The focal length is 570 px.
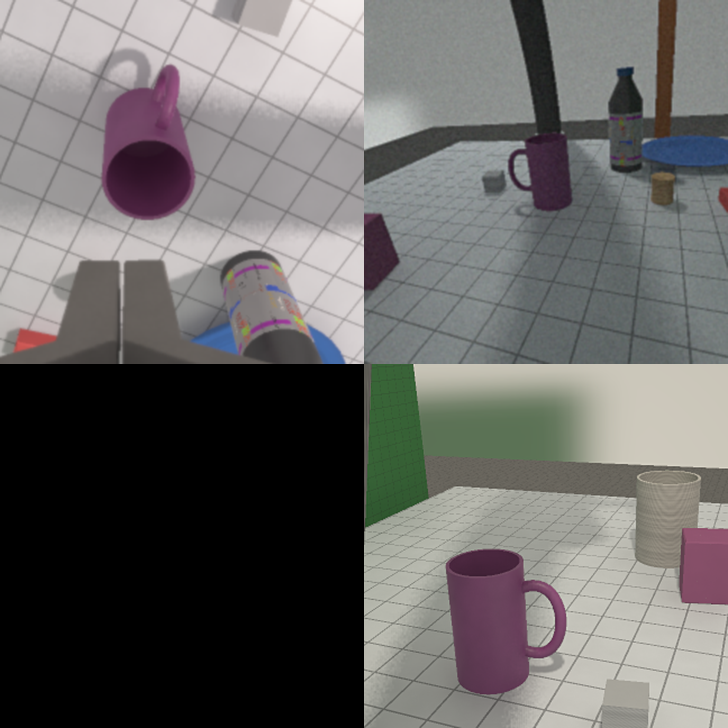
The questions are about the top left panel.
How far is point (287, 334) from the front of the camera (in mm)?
460

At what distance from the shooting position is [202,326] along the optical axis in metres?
0.605

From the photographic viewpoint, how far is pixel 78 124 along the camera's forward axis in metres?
0.492

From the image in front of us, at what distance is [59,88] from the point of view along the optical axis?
0.477 meters

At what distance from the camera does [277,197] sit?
54.4 cm

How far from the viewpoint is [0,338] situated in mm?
588
